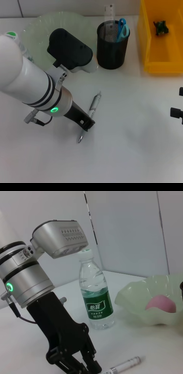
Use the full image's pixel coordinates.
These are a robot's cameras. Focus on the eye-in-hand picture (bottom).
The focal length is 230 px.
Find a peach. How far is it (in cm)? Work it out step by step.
Position in the image: (160, 304)
Edges: (149, 301), (175, 305)
Span in pixels = sqrt((175 - 149)^2 + (305 - 301)^2) = 26 px
True span ≈ 5.4 cm
Depth = focal length * true span / span in pixels = 230 * 5.4 / 26 = 47.8 cm
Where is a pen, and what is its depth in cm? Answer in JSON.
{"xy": [125, 366], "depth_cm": 37.8}
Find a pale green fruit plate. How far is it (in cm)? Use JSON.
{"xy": [135, 301], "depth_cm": 57.2}
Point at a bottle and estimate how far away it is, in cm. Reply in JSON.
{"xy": [95, 301], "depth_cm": 49.1}
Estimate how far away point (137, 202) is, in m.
0.695
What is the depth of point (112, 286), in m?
0.803
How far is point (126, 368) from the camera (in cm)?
37.4
